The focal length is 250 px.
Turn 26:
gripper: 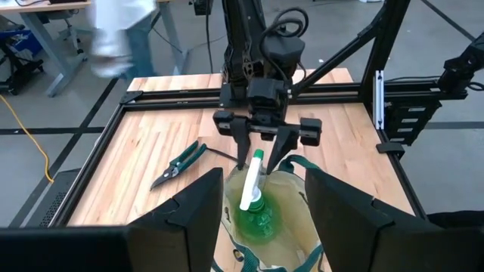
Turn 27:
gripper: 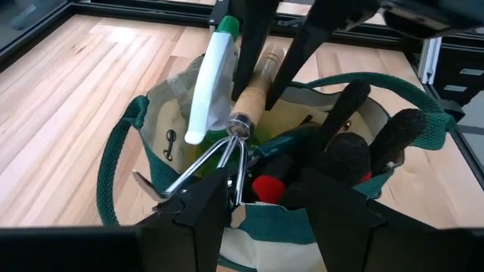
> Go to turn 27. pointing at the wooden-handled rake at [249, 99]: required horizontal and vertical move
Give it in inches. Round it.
0 inches to the left, then 1 inch up
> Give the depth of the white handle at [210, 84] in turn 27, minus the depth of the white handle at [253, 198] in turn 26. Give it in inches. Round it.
-8 inches
